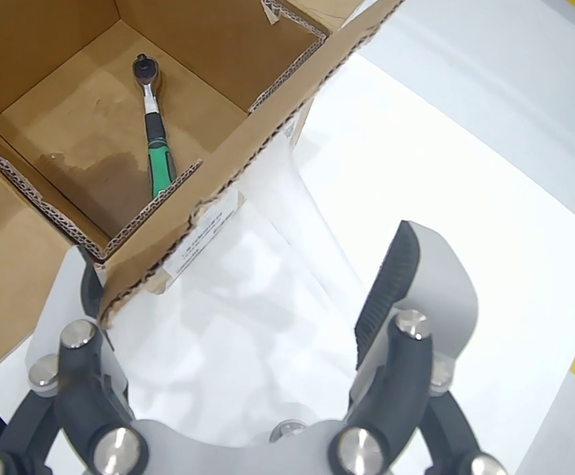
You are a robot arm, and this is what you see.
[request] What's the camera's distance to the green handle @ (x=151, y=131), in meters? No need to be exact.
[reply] I'd estimate 0.33 meters.
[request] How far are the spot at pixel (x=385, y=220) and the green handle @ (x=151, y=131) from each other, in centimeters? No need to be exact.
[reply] Straight line: 28 centimeters.
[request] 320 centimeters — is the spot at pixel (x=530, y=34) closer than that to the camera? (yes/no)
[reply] Yes.
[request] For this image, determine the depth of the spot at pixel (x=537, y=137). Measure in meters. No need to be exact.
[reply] It's roughly 1.28 meters from the lens.
